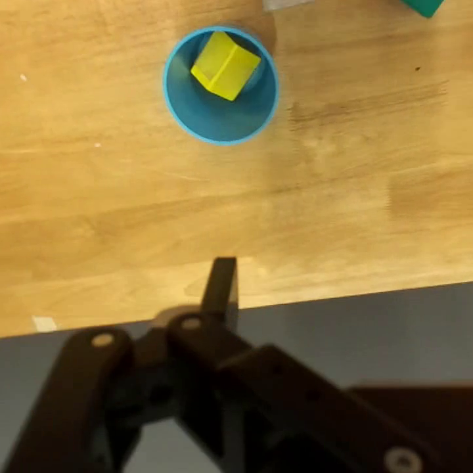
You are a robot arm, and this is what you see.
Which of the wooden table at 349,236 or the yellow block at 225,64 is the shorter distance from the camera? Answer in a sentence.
Of the wooden table at 349,236 and the yellow block at 225,64, the camera is closer to the yellow block.
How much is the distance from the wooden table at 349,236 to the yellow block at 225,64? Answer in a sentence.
The distance separating the wooden table at 349,236 and the yellow block at 225,64 is roughly 0.208 metres.
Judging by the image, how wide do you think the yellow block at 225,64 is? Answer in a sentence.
The span of the yellow block at 225,64 from edge to edge is 0.040 metres.
